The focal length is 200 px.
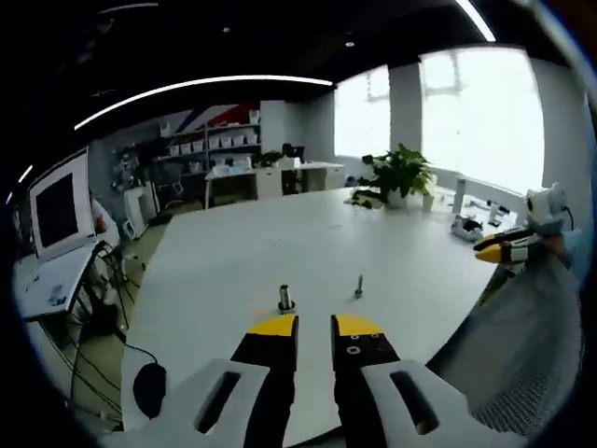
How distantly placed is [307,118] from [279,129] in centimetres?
92.9

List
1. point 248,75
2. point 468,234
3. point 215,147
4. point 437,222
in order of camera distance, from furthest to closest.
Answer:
point 215,147
point 248,75
point 437,222
point 468,234

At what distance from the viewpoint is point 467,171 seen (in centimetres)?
178.7

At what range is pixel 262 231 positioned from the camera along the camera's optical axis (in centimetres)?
75.3

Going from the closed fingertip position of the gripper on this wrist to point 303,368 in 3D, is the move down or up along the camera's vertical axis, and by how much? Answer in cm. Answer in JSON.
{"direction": "down", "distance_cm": 17.2}

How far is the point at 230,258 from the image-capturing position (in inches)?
22.57

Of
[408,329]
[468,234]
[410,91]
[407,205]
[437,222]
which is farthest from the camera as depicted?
[410,91]

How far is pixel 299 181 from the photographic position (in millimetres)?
4366

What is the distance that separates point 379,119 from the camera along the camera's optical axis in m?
2.982

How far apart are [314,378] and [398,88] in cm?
345.1

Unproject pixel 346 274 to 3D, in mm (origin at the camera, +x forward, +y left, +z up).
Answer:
(499, -91, -121)

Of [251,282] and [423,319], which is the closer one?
[423,319]

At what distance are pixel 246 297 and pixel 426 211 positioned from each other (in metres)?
1.029

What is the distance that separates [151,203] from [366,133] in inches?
171.96

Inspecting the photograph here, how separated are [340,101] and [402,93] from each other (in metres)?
1.852

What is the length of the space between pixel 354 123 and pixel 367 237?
12.002ft

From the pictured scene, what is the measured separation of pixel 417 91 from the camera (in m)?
2.028

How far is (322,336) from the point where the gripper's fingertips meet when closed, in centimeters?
24.6

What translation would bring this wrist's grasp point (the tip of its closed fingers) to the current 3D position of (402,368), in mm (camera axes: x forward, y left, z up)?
(-71, -36, -1)

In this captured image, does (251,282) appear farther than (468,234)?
No

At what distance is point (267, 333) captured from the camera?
0.084 m

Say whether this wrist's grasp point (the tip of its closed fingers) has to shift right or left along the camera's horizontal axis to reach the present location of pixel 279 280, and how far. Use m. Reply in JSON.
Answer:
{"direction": "left", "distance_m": 0.077}

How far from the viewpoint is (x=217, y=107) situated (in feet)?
14.203

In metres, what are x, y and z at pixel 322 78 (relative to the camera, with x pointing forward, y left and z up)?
(4.010, -0.280, 3.811)

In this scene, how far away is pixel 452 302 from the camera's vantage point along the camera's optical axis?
35.9cm

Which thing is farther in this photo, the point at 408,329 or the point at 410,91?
the point at 410,91

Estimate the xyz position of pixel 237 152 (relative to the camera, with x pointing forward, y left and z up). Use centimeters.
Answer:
(480.9, 199.2, 203.6)
